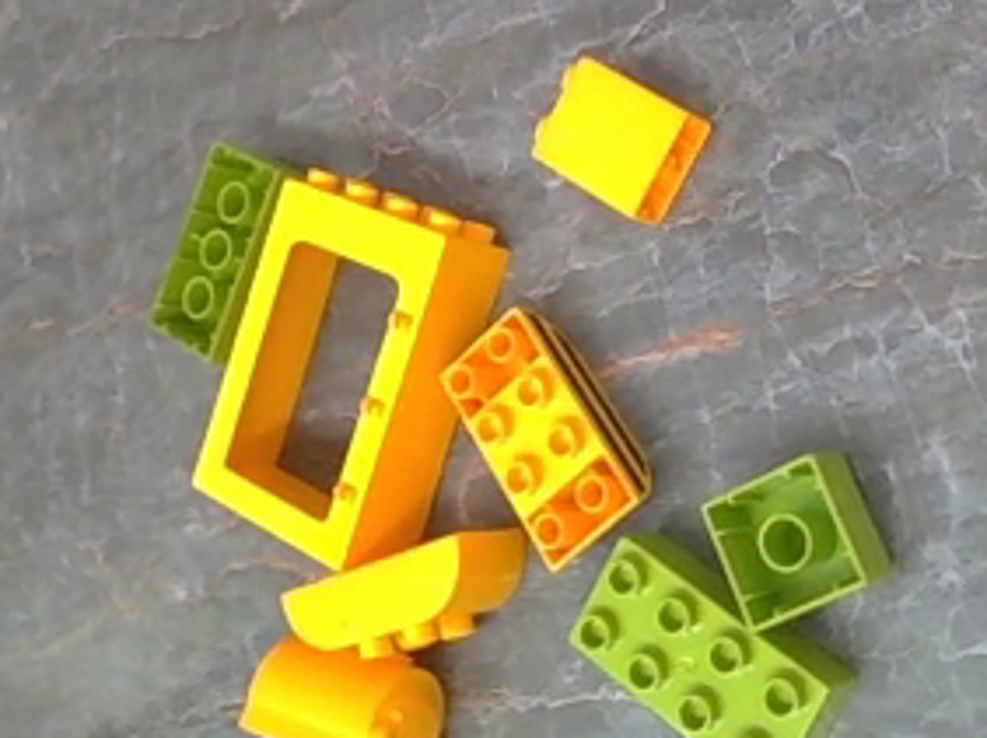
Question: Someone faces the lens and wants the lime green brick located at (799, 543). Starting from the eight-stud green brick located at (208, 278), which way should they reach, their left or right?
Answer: Left.

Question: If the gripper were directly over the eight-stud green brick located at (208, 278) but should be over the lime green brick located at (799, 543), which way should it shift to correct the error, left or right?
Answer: Right.

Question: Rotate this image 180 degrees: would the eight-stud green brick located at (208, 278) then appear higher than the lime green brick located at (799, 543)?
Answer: No.

